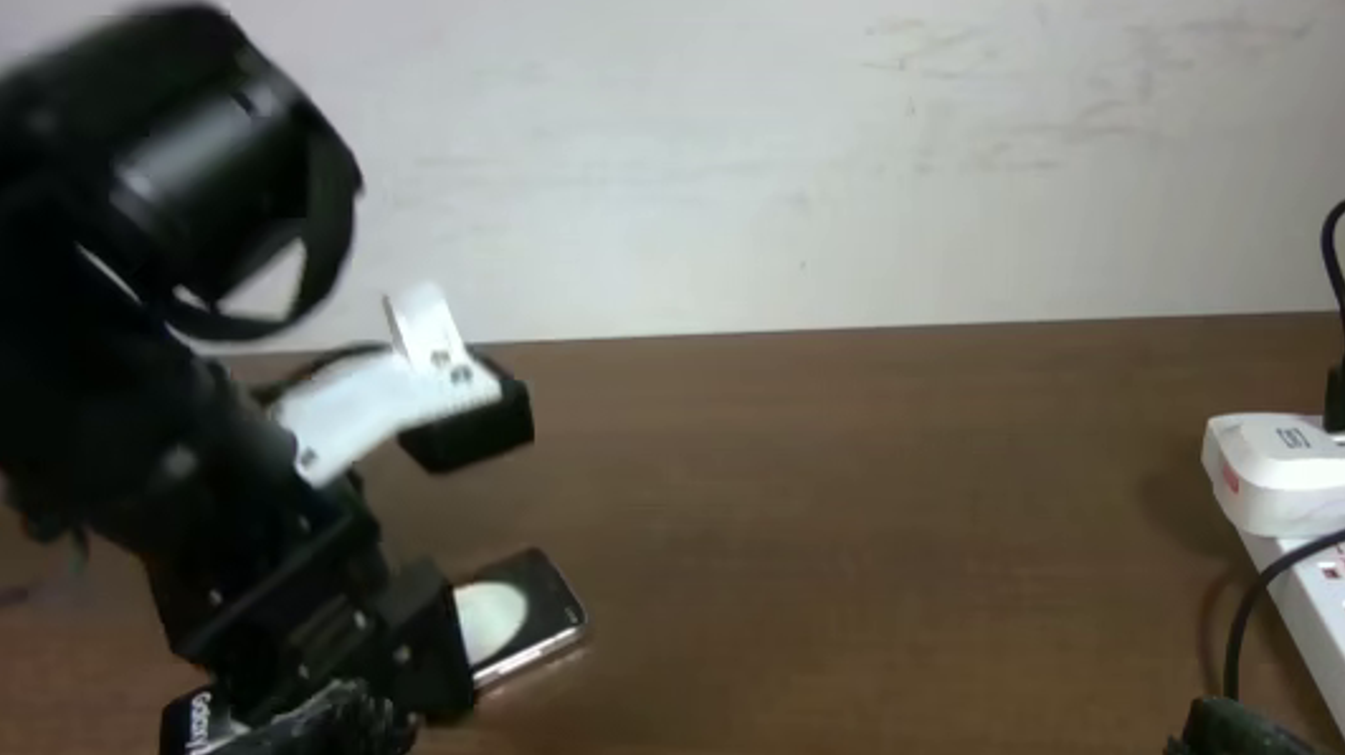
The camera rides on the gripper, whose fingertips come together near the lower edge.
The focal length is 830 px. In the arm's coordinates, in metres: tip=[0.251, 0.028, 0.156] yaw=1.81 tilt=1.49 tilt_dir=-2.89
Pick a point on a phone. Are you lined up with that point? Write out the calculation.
Phone: at (507, 614)
Spot straight below the gripper: below the image
Offset right in the image ≈ -0.145 m
Offset up in the image ≈ 0.211 m
Image right, in the arm's axes = (cos(yaw), sin(yaw)) = (cos(1.81), sin(1.81)) = (-0.237, 0.972)
Image up, in the arm's axes = (-sin(yaw), cos(yaw)) = (-0.972, -0.237)
Move = offset right × image right + offset up × image up = -0.145 × (-0.237, 0.972) + 0.211 × (-0.972, -0.237) = (-0.171, -0.191) m
Target = tip + move = (0.251, 0.028) + (-0.171, -0.191) = (0.080, -0.163) m
Length of the move = √((-0.171)² + (-0.191)²) = 0.256 m
Lined up (within 0.02 m)? 0.256 ≥ 0.02, so no
